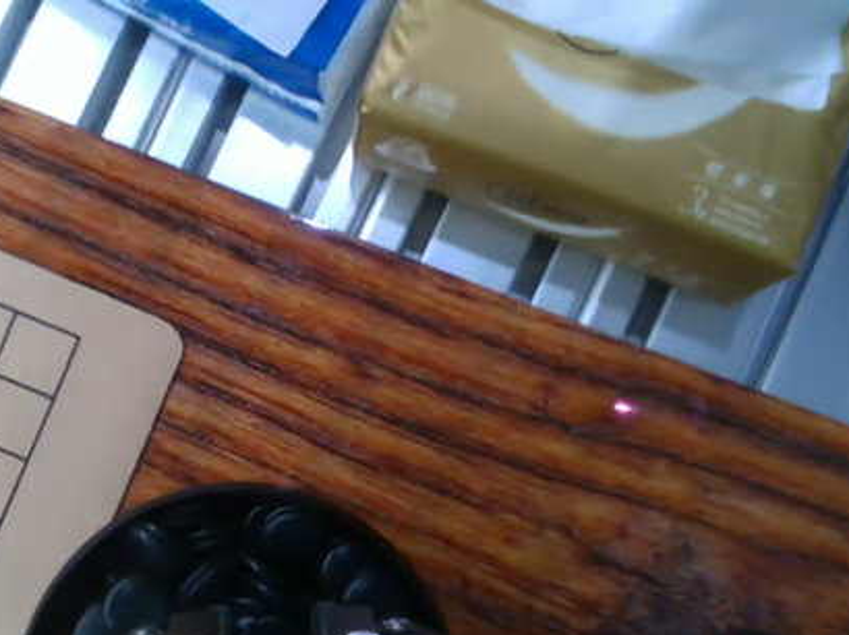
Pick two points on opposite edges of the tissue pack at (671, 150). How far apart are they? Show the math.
Actual size ≈ 13.6 cm
Endpoints: (357, 150), (843, 150)
Apparent size = 843 - 357 = 486 px
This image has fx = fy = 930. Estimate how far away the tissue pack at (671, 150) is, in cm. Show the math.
Distance = focal length · actual size / apparent size = 930 · 13.6 / 486 = 26.0 cm
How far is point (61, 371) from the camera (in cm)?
31.9
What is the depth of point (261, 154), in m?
0.324
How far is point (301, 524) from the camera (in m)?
0.269
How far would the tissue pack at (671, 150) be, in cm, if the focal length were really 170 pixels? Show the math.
Distance = focal length · actual size / apparent size = 170 · 13.6 / 486 = 4.8 cm
